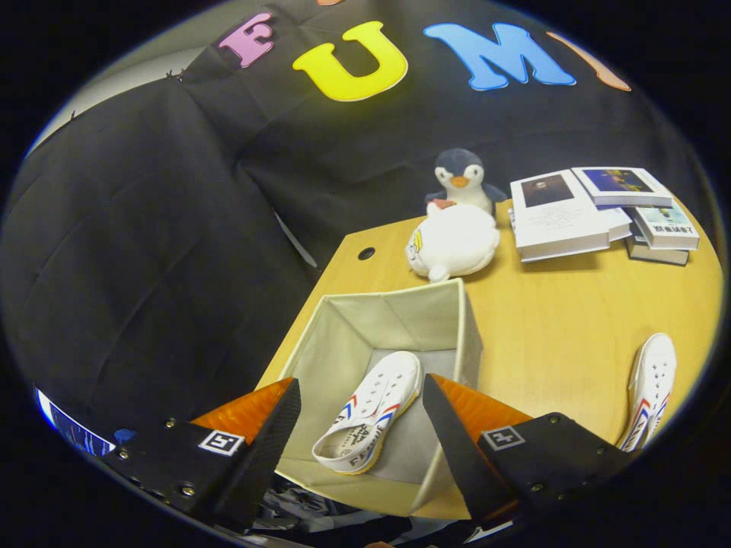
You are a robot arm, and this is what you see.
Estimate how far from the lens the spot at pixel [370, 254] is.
approximately 28.4 inches

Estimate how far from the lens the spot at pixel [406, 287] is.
approximately 21.2 inches

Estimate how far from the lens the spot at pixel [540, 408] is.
approximately 8.5 inches

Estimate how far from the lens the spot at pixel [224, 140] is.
approximately 29.4 inches

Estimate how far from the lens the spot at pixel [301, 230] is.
approximately 40.8 inches

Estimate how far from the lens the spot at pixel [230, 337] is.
approximately 31.2 inches

